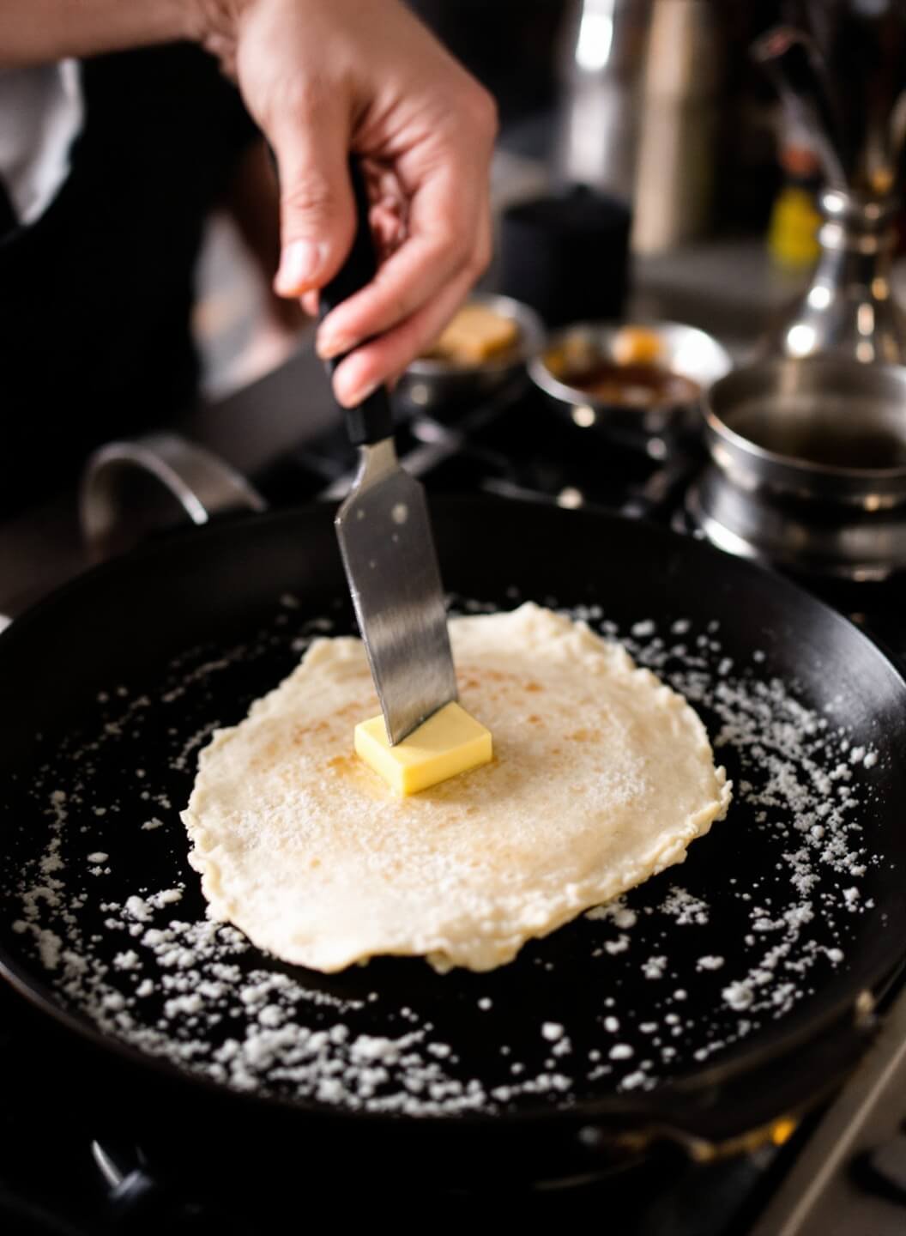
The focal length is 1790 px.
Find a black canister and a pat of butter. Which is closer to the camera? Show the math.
Black canister: at (567, 255), depth ≈ 91.4 cm
Pat of butter: at (425, 749), depth ≈ 61.4 cm
Comparison: 61.4 < 91.4
Closer: pat of butter
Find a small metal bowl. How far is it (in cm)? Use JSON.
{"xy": [628, 418], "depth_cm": 82.1}
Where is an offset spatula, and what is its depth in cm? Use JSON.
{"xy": [389, 541], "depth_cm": 61.8}
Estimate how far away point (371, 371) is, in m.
0.615
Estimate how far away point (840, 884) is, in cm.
58.6
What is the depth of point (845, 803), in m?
0.613
